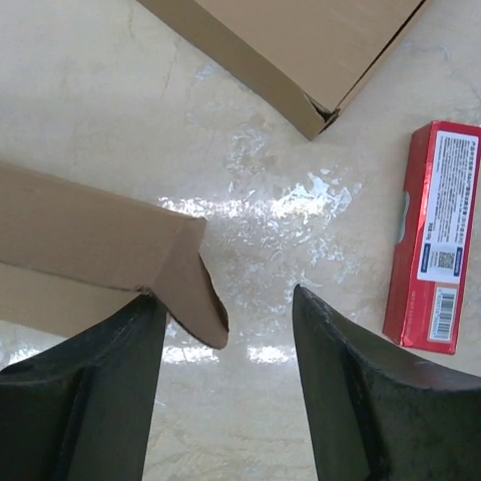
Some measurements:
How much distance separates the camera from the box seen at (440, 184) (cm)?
approximately 31.4cm

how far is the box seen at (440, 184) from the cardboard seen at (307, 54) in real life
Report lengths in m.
approximately 0.147m

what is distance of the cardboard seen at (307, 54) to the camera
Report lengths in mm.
approximately 287mm

